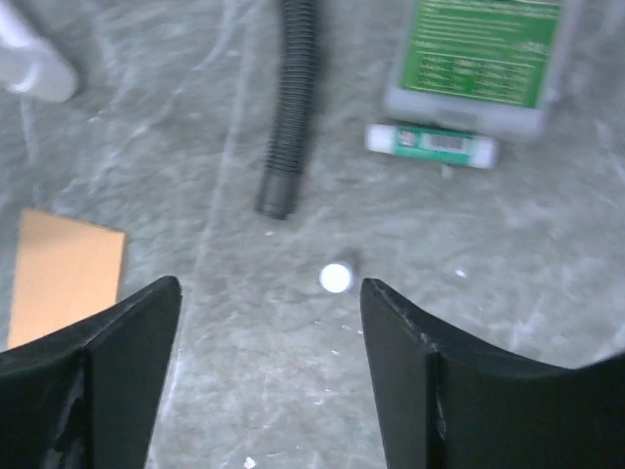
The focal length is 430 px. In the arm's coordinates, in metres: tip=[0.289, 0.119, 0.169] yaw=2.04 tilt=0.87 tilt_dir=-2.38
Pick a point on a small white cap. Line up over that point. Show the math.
Small white cap: pixel (335, 274)
Going straight down, the gripper lands at: (352, 249)
Offset right in the picture: about -0.007 m
Offset up in the picture: about -0.014 m
Picture right, in the arm's axes = (cos(yaw), sin(yaw)) = (cos(2.04), sin(2.04)) = (-0.452, 0.892)
Picture up, in the arm's axes = (-sin(yaw), cos(yaw)) = (-0.892, -0.452)
Move = offset right * picture right + offset up * picture up = -0.007 * (-0.452, 0.892) + (-0.014) * (-0.892, -0.452) = (0.016, 0.000) m
Goal = tip + move = (0.289, 0.119) + (0.016, 0.000) = (0.305, 0.119) m
Distance to move = sqrt(0.016^2 + 0.000^2) = 0.016 m
Already lined up (within 0.02 m)? 0.016 < 0.02, so yes
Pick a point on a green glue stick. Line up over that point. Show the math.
Green glue stick: pixel (450, 147)
Going straight down, the gripper lands at: (352, 249)
Offset right in the picture: about 0.064 m
Offset up in the picture: about 0.066 m
Picture right, in the arm's axes = (cos(yaw), sin(yaw)) = (cos(2.04), sin(2.04)) = (-0.452, 0.892)
Picture up, in the arm's axes = (-sin(yaw), cos(yaw)) = (-0.892, -0.452)
Move = offset right * picture right + offset up * picture up = 0.064 * (-0.452, 0.892) + 0.066 * (-0.892, -0.452) = (-0.088, 0.027) m
Goal = tip + move = (0.289, 0.119) + (-0.088, 0.027) = (0.201, 0.146) m
Distance to move = sqrt((-0.088)^2 + 0.027^2) = 0.092 m
Already lined up (within 0.02 m)? 0.092 >= 0.02, so no
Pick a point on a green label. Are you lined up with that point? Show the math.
Green label: pixel (481, 44)
Going straight down, the gripper lands at: (352, 249)
Offset right in the picture: about 0.078 m
Offset up in the picture: about 0.118 m
Picture right, in the arm's axes = (cos(yaw), sin(yaw)) = (cos(2.04), sin(2.04)) = (-0.452, 0.892)
Picture up, in the arm's axes = (-sin(yaw), cos(yaw)) = (-0.892, -0.452)
Move = offset right * picture right + offset up * picture up = 0.078 * (-0.452, 0.892) + 0.118 * (-0.892, -0.452) = (-0.141, 0.016) m
Goal = tip + move = (0.289, 0.119) + (-0.141, 0.016) = (0.148, 0.135) m
Distance to move = sqrt((-0.141)^2 + 0.016^2) = 0.142 m
Lined up (within 0.02 m)? 0.142 >= 0.02, so no
